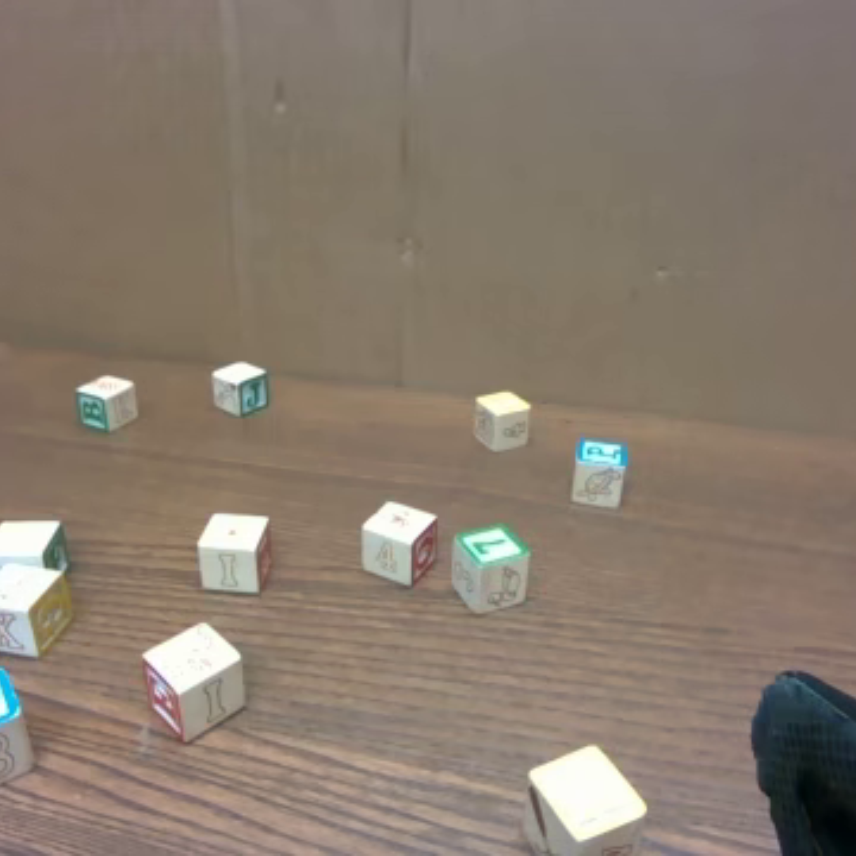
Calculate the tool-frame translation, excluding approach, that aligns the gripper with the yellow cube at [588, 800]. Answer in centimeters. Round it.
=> Right: 7 centimeters, then down: 15 centimeters
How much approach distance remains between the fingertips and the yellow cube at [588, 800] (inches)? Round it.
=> Approximately 4 inches
